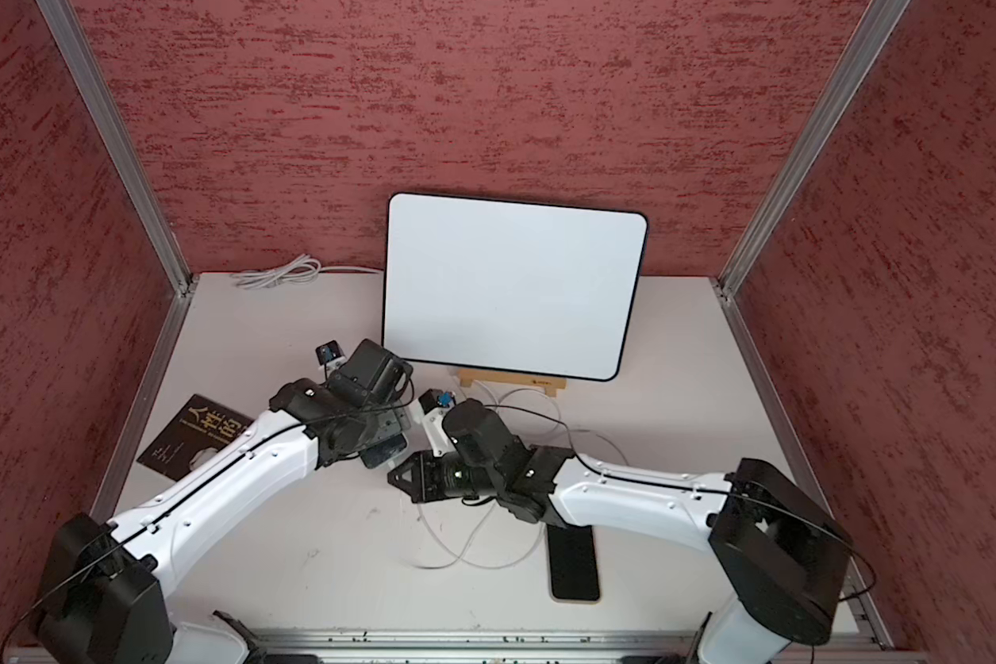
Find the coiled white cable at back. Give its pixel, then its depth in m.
(248, 279), 1.193 m
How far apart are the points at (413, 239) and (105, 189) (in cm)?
54.2
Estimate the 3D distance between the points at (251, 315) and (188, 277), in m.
0.201
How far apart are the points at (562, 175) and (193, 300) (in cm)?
78.7
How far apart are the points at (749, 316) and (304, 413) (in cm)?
103.6
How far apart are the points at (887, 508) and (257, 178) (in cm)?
115.8
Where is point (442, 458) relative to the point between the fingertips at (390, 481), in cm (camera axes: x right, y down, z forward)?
7.2, -4.8, -6.9
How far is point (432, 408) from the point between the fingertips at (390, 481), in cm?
13.7
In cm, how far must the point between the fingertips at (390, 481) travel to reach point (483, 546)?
18.7
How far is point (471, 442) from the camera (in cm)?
66.2
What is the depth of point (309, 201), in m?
1.120
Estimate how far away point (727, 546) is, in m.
0.449
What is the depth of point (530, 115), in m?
0.977
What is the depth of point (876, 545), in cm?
85.9
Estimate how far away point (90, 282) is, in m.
0.943
